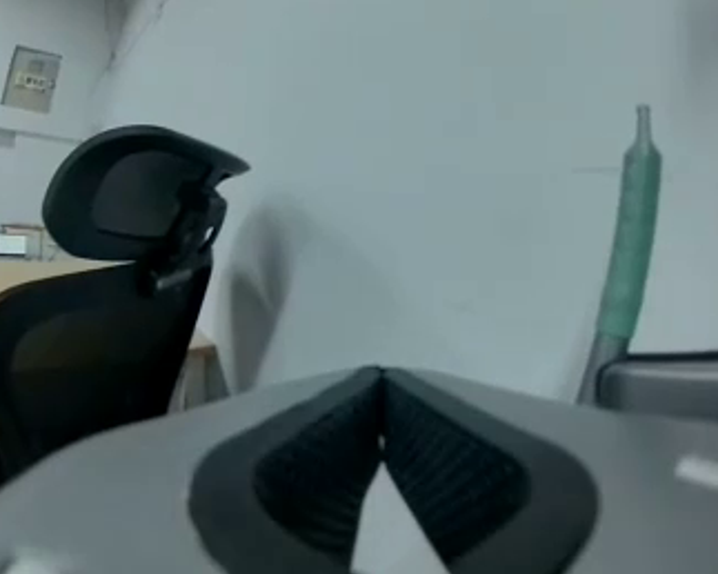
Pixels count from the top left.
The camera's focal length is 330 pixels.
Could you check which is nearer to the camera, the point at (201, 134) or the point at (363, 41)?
The point at (363, 41)
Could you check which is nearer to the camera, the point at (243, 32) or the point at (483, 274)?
The point at (483, 274)
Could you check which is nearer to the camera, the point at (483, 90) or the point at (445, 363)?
The point at (483, 90)
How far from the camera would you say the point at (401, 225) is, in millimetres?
Approx. 475 mm
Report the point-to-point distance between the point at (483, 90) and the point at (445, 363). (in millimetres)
Approx. 368 mm
